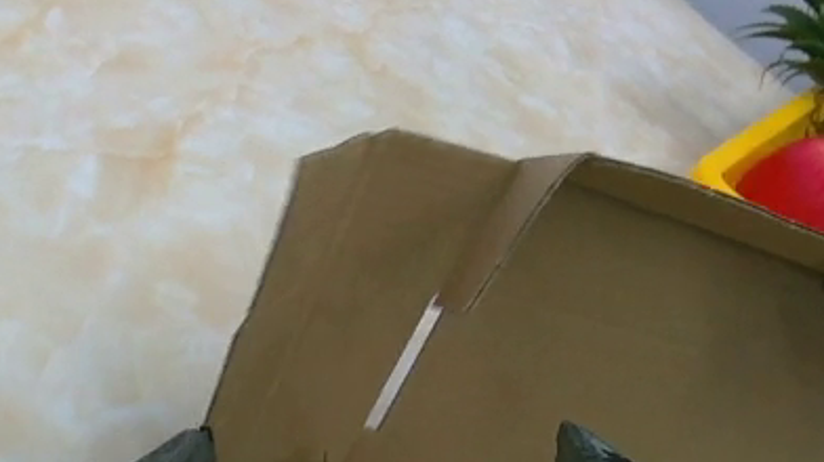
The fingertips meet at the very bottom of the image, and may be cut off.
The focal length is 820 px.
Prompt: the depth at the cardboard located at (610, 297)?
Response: About 0.210 m.

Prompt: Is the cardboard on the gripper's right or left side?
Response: Right, no doubt.

